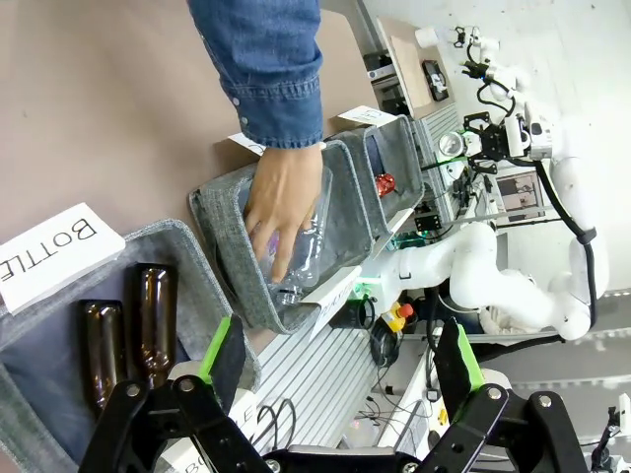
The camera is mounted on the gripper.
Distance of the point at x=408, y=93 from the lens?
1706 millimetres

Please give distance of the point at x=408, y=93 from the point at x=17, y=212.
1791 millimetres

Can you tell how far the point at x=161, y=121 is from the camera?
438 millimetres

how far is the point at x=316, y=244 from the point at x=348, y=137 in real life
212 millimetres

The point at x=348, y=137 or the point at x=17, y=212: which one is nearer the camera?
The point at x=17, y=212

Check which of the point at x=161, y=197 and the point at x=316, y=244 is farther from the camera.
The point at x=316, y=244

